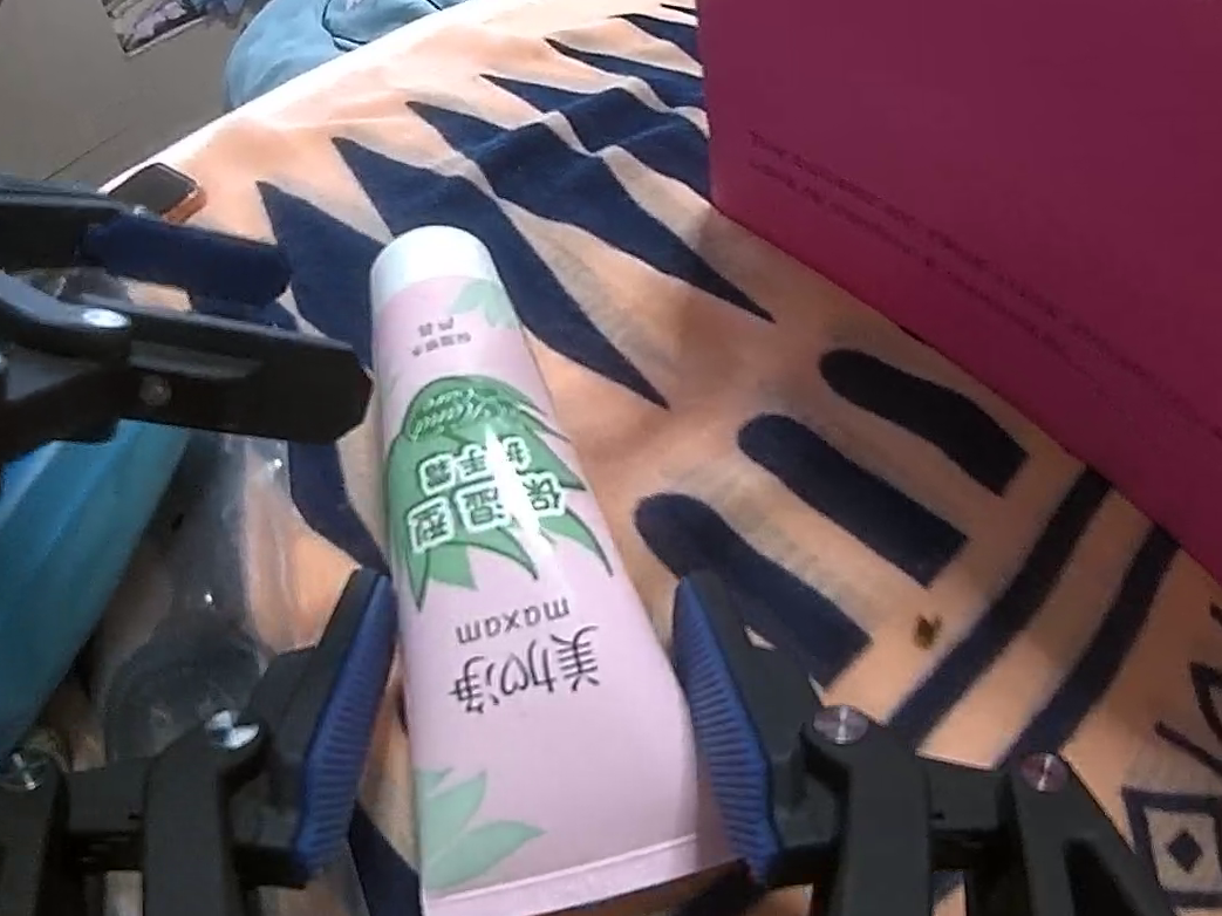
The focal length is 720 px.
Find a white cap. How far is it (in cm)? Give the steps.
Location: (431, 253)
Edges: (372, 276), (486, 250)
Size in pixels = √((486 − 372)² + (276 − 250)²) = 117 px
Real size ≈ 2.8 cm
Depth = focal length × real size / size in pixels = 720 × 2.8 / 117 = 17.2 cm
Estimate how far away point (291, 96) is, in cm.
34.0
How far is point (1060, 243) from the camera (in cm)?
10.6
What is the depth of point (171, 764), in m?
0.066
